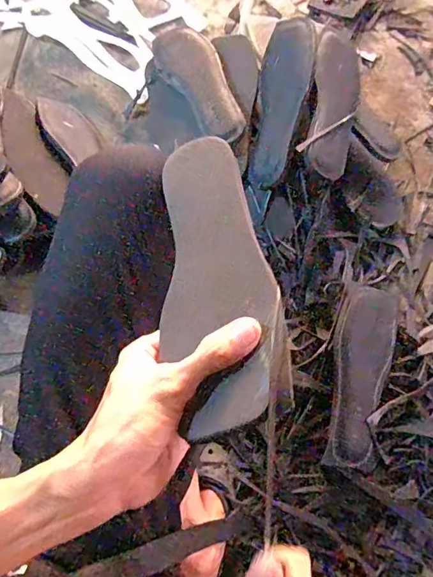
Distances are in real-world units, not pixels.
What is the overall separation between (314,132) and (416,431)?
1.425ft

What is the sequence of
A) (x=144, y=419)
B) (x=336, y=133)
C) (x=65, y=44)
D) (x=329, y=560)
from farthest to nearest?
(x=65, y=44), (x=336, y=133), (x=329, y=560), (x=144, y=419)

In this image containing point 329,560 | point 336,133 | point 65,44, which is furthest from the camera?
point 65,44

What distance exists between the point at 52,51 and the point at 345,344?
693mm

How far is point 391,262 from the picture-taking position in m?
0.71

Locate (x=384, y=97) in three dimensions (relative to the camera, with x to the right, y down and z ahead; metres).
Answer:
(0.289, -0.329, 0.797)

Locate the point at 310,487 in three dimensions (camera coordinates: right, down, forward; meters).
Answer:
(0.122, 0.258, 0.600)

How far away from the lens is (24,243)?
0.65 metres

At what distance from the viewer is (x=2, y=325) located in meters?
0.66

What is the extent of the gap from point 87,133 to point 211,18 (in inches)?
13.10

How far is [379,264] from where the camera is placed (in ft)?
2.30

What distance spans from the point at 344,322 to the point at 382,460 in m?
0.19

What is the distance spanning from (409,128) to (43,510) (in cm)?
77.5

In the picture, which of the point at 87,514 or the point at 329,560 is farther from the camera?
the point at 329,560

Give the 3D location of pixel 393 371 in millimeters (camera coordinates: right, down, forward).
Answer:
(246, 115, 645)

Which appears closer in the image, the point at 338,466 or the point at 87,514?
the point at 87,514

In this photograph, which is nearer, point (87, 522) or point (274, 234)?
point (87, 522)

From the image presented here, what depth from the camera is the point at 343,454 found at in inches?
24.26

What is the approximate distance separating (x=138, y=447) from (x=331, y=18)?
0.85 metres

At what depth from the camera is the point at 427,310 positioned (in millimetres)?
684

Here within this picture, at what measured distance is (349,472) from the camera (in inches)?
24.25

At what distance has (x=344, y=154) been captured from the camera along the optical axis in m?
0.67

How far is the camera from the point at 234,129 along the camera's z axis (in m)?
0.67
